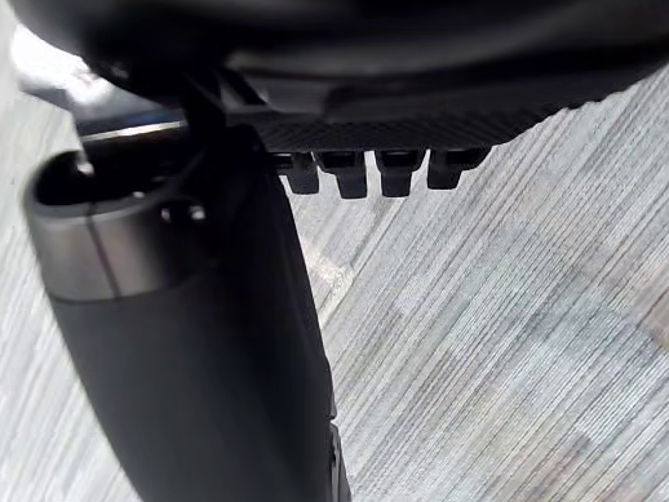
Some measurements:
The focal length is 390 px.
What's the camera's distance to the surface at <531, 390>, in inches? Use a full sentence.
From where the picture was taken, the surface at <531, 390> is about 20.3 in away.
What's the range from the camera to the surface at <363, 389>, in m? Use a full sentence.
The surface at <363, 389> has a depth from the camera of 0.652 m.
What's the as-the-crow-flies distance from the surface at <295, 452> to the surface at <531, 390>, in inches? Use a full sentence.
The straight-line distance between the surface at <295, 452> and the surface at <531, 390> is 21.6 in.
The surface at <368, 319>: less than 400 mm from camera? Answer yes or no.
no
